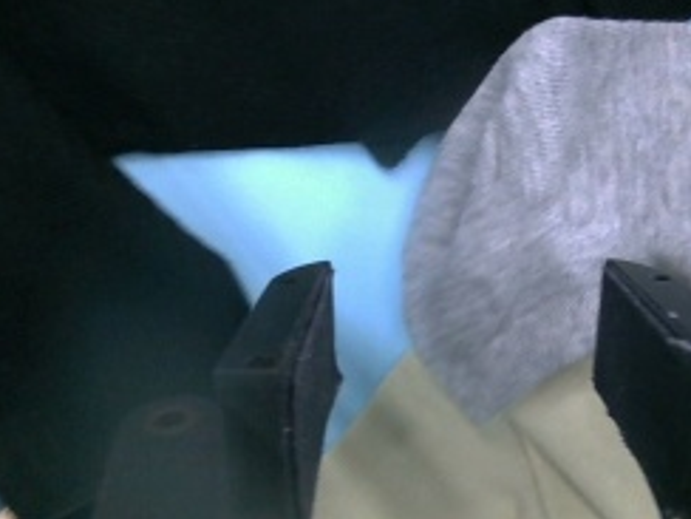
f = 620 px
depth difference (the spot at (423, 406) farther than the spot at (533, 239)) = 2.7 cm.
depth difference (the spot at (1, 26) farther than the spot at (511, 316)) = 2.8 cm.
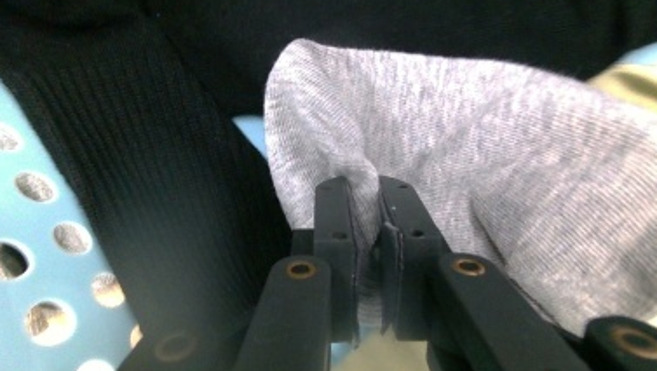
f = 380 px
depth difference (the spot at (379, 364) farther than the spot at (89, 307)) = 4.7 cm.
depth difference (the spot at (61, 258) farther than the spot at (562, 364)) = 3.7 cm.
